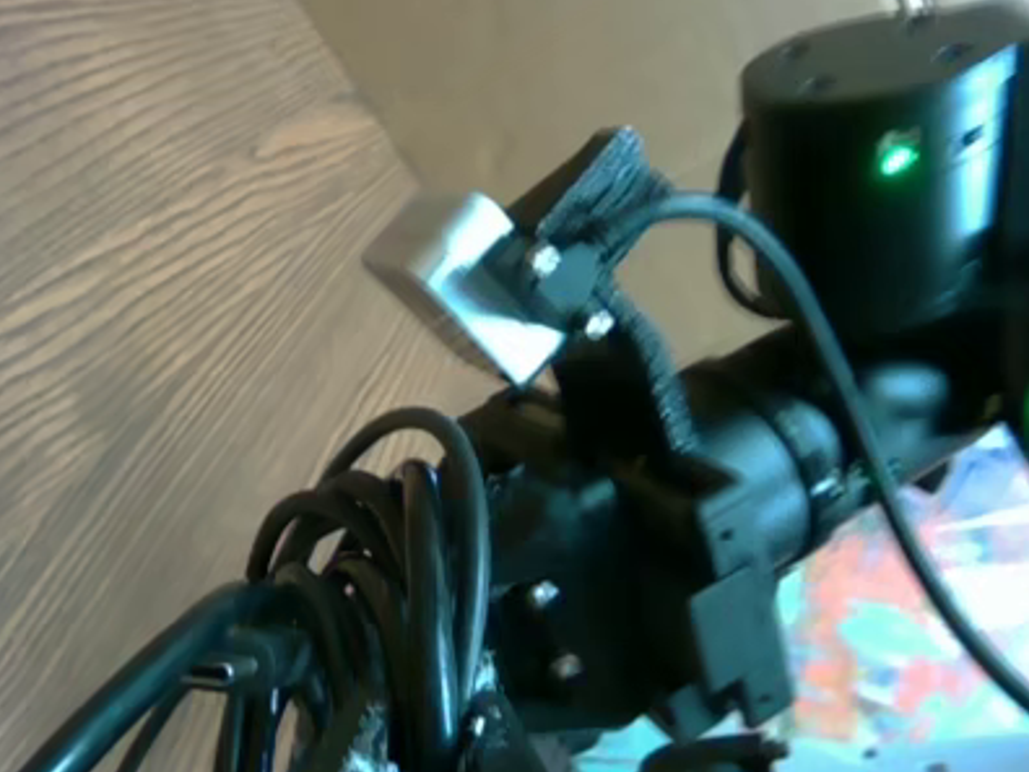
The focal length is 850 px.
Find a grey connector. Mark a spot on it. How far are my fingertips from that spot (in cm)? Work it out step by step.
Where the fingertips would meet: pixel (435, 727), depth ~ 9.5 cm
Grey connector: pixel (437, 240), depth ~ 17.6 cm
Ahead = object depth - fingertip depth = 17.6 - 9.5 = 8.1 cm
Right of the fingertips ~ 0.0 cm
Down from the fingertips ~ -7.3 cm
Distance = sqrt(ahead**2 + right**2 + down**2) = sqrt(8.1**2 + 0.0**2 + (-7.3)**2) = 10.9 cm
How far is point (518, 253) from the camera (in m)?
0.173
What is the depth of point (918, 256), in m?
0.202
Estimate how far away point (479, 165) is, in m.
0.828
